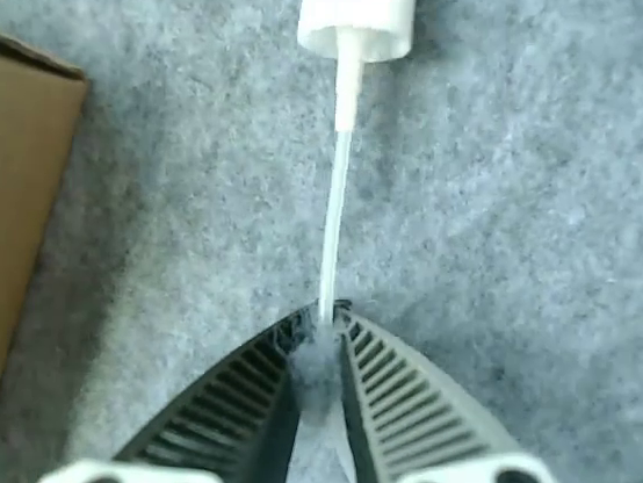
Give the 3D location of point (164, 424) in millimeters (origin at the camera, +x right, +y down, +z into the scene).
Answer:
(-27, 32, 92)

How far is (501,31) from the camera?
0.372 feet

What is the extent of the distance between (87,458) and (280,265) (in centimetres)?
7.8

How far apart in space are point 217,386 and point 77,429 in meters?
0.067

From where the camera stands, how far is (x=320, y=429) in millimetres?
130

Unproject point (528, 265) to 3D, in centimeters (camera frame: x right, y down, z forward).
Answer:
(4.7, 0.5, 11.8)

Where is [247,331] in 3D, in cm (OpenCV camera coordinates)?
(-1.9, 2.3, 13.2)

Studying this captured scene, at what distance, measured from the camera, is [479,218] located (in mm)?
119

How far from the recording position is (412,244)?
12.2 cm

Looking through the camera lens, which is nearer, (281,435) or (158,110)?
(281,435)

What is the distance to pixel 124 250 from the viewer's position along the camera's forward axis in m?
0.135

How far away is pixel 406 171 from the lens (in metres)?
0.120

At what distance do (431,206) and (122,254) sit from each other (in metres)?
0.079

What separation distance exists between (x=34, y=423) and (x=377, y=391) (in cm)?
10.4

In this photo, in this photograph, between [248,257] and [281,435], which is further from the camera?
[248,257]

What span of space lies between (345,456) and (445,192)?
0.227 ft

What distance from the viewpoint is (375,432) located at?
0.294ft

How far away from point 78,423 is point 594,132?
14.8cm

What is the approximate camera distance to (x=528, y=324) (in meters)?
0.120

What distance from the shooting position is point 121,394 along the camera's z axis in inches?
5.54
